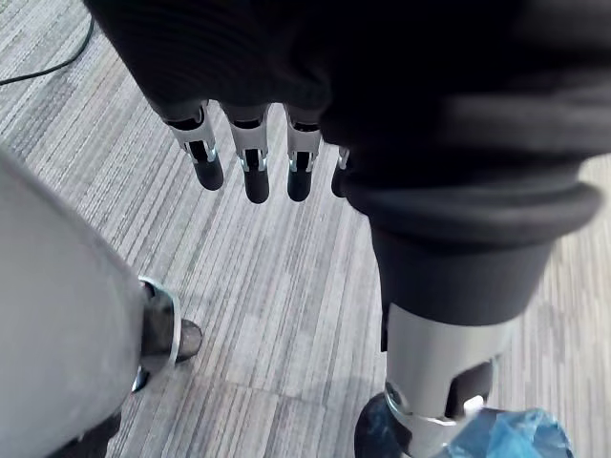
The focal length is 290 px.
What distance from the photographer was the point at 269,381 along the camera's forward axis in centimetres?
43.8

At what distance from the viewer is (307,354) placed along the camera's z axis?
474 mm

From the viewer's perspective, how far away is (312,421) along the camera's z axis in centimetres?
45.5

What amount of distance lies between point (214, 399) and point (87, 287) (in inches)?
13.23

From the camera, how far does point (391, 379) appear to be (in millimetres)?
85

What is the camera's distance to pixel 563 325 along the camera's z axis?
0.874 meters

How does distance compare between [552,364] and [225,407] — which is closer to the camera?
[225,407]

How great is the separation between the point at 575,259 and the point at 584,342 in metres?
0.273

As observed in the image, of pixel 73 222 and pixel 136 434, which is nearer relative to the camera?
pixel 73 222

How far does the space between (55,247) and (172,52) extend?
0.104 metres

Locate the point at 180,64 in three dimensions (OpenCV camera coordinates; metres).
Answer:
(-0.030, -0.039, 0.065)

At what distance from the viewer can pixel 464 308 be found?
61 mm

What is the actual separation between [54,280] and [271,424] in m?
0.406

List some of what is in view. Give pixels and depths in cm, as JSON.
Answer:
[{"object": "blue bag", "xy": [506, 433], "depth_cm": 36.3}]

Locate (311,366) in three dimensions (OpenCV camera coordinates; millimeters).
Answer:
(-3, 211, 473)

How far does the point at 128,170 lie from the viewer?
0.412m

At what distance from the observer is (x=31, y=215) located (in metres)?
0.111

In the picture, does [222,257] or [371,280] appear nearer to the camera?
[222,257]
